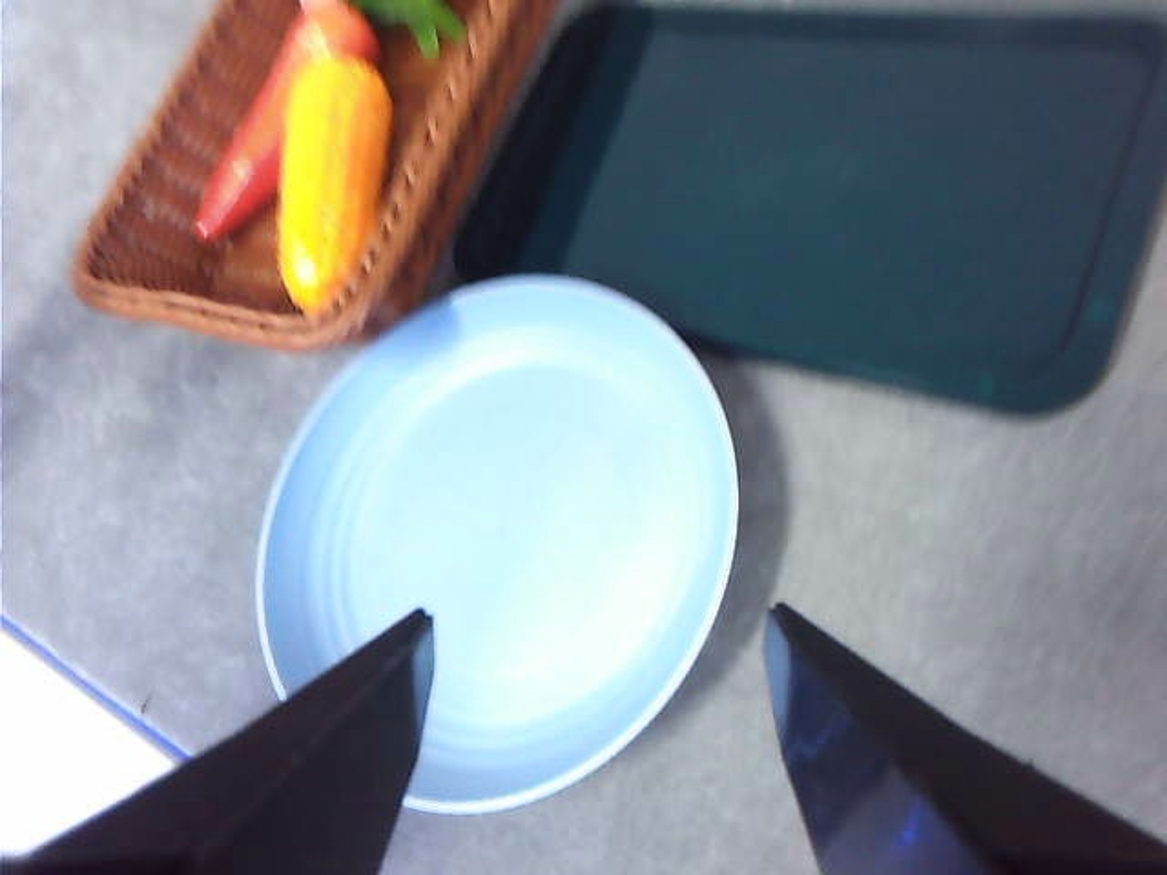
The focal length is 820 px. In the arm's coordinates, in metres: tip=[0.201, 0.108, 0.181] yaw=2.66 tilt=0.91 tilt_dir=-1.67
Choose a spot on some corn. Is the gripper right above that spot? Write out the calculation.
Corn: pixel (338, 117)
Going straight down, the gripper lands at: (821, 737)
Offset right in the image ≈ -0.174 m
Offset up in the image ≈ 0.264 m
Image right, in the arm's axes = (cos(yaw), sin(yaw)) = (cos(2.66), sin(2.66)) = (-0.886, 0.463)
Image up, in the arm's axes = (-sin(yaw), cos(yaw)) = (-0.463, -0.886)
Move = offset right · image right + offset up · image up = -0.174 · (-0.886, 0.463) + 0.264 · (-0.463, -0.886) = (0.032, -0.314) m
Target = tip + move = (0.201, 0.108) + (0.032, -0.314) = (0.233, -0.206) m
Length of the move = √(0.032² + (-0.314)²) = 0.316 m
Lined up (within 0.02 m)? 0.316 ≥ 0.02, so no
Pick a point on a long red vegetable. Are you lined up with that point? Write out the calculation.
Long red vegetable: pixel (330, 28)
Going straight down, the gripper lands at: (821, 737)
Offset right in the image ≈ -0.193 m
Offset up in the image ≈ 0.335 m
Image right, in the arm's axes = (cos(yaw), sin(yaw)) = (cos(2.66), sin(2.66)) = (-0.886, 0.463)
Image up, in the arm's axes = (-sin(yaw), cos(yaw)) = (-0.463, -0.886)
Move = offset right · image right + offset up · image up = -0.193 · (-0.886, 0.463) + 0.335 · (-0.463, -0.886) = (0.016, -0.386) m
Target = tip + move = (0.201, 0.108) + (0.016, -0.386) = (0.217, -0.278) m
Length of the move = √(0.016² + (-0.386)²) = 0.386 m
Lined up (within 0.02 m)? 0.386 ≥ 0.02, so no
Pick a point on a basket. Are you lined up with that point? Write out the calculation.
Basket: pixel (143, 265)
Going straight down, the gripper lands at: (821, 737)
Offset right in the image ≈ -0.288 m
Offset up in the image ≈ 0.218 m
Image right, in the arm's axes = (cos(yaw), sin(yaw)) = (cos(2.66), sin(2.66)) = (-0.886, 0.463)
Image up, in the arm's axes = (-sin(yaw), cos(yaw)) = (-0.463, -0.886)
Move = offset right · image right + offset up · image up = -0.288 · (-0.886, 0.463) + 0.218 · (-0.463, -0.886) = (0.154, -0.326) m
Target = tip + move = (0.201, 0.108) + (0.154, -0.326) = (0.355, -0.218) m
Length of the move = √(0.154² + (-0.326)²) = 0.361 m
Lined up (within 0.02 m)? 0.361 ≥ 0.02, so no
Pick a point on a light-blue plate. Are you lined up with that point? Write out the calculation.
Light-blue plate: pixel (516, 473)
Going straight down, the gripper lands at: (821, 737)
Offset right in the image ≈ -0.109 m
Offset up in the image ≈ 0.102 m
Image right, in the arm's axes = (cos(yaw), sin(yaw)) = (cos(2.66), sin(2.66)) = (-0.886, 0.463)
Image up, in the arm's axes = (-sin(yaw), cos(yaw)) = (-0.463, -0.886)
Move = offset right · image right + offset up · image up = -0.109 · (-0.886, 0.463) + 0.102 · (-0.463, -0.886) = (0.049, -0.141) m
Target = tip + move = (0.201, 0.108) + (0.049, -0.141) = (0.250, -0.033) m
Length of the move = √(0.049² + (-0.141)²) = 0.149 m
Lined up (within 0.02 m)? 0.149 ≥ 0.02, so no
